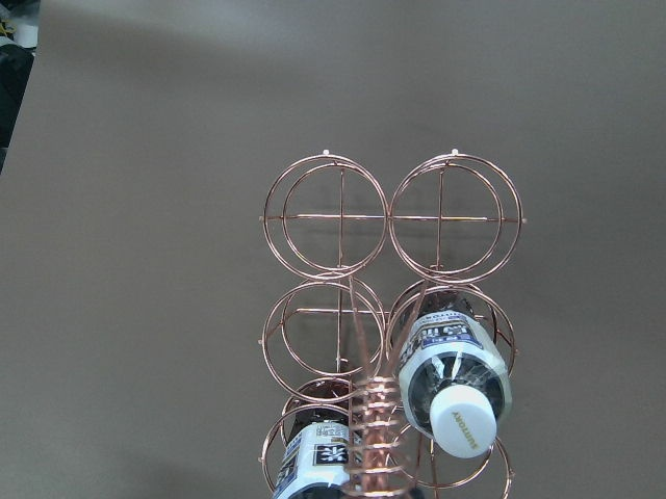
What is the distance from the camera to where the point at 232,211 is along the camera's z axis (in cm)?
47.1

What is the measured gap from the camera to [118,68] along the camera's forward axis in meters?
0.484

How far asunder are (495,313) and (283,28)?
336mm

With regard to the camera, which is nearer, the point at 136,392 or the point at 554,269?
the point at 554,269

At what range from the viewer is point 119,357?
48.1cm

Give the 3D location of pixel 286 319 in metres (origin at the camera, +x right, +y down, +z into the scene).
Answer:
(-0.045, 0.065, 0.464)

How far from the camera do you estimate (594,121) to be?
43.6 centimetres

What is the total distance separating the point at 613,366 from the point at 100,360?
0.486 m

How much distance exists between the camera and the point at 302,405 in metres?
0.407

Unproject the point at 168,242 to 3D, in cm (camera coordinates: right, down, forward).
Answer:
(-16.3, -1.0, 47.7)

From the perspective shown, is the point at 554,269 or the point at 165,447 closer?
the point at 554,269

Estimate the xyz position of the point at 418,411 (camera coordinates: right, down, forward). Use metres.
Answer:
(0.049, 0.091, 0.276)

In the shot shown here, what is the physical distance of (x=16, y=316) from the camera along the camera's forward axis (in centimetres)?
49.3

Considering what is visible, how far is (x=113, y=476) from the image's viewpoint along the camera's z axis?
0.481 m

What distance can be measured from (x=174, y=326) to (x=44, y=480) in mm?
211

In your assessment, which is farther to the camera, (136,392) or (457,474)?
(136,392)

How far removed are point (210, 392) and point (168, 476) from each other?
0.095 m

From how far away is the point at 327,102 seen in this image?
462 millimetres

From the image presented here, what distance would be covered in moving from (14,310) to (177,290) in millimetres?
176

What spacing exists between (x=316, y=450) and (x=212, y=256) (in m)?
0.224

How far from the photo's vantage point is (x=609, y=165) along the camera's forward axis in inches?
17.10
